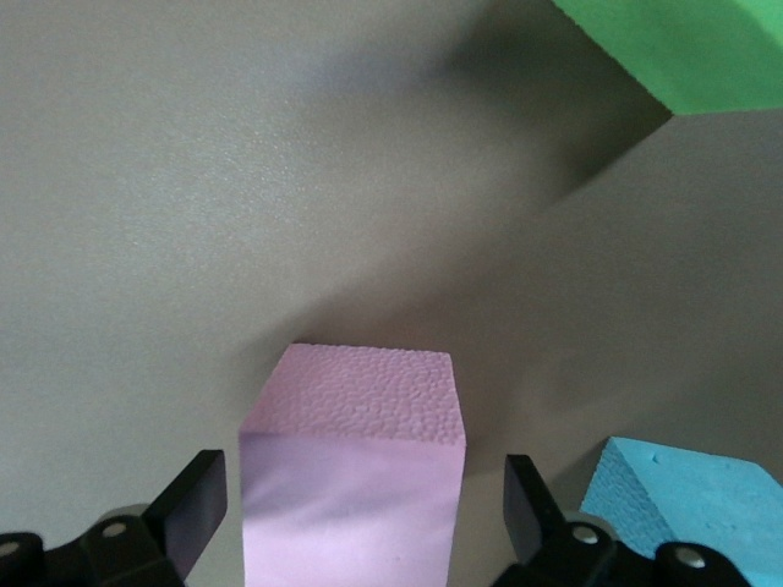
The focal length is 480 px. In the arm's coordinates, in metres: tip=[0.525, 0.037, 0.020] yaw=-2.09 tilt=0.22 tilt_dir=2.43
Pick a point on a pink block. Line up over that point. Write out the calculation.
Pink block: pixel (355, 478)
Spot straight below the gripper: (365, 477)
Gap right in the image ~ 0.002 m
Gap up in the image ~ 0.025 m
Image right, in the arm's axes = (cos(yaw), sin(yaw)) = (cos(-2.09), sin(-2.09)) = (-0.496, -0.868)
Image up, in the arm's axes = (-sin(yaw), cos(yaw)) = (0.868, -0.496)
Move = gap right * image right + gap up * image up = 0.002 * (-0.496, -0.868) + 0.025 * (0.868, -0.496) = (0.021, -0.014) m
Goal = tip + move = (0.525, 0.037) + (0.021, -0.014) = (0.546, 0.023) m
Length of the move = sqrt(0.021**2 + (-0.014)**2) = 0.025 m
Lined up before moving (within 0.02 m)? 0.025 >= 0.02, so no
